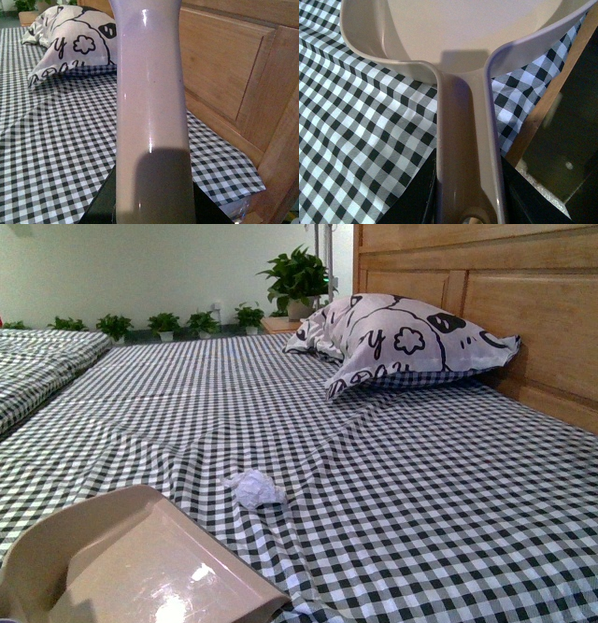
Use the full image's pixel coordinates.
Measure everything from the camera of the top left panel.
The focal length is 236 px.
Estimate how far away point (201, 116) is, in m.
0.597
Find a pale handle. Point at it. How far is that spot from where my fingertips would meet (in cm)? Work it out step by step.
Where the fingertips would meet: at (143, 168), depth ≈ 10.0 cm
Pale handle: at (151, 60), depth ≈ 8.2 cm
Forward = object depth - fingertip depth = 8.2 - 10.0 = -1.8 cm
Right of the fingertips ≈ 0.1 cm
Down from the fingertips ≈ -4.2 cm
Total distance = √(forward² + right² + down²) = √((-1.8)² + 0.1² + (-4.2)²) = 4.6 cm
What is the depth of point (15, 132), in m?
0.535
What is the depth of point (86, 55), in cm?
72.3
